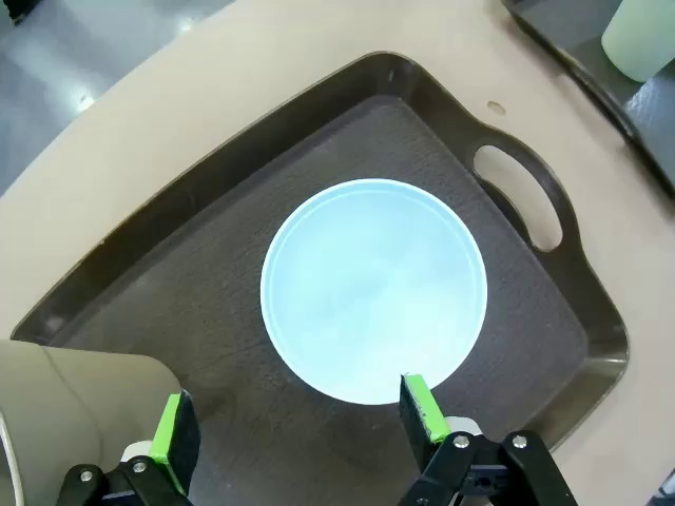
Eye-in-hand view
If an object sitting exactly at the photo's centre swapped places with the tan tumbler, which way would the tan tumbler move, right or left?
right
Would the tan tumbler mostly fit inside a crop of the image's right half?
no
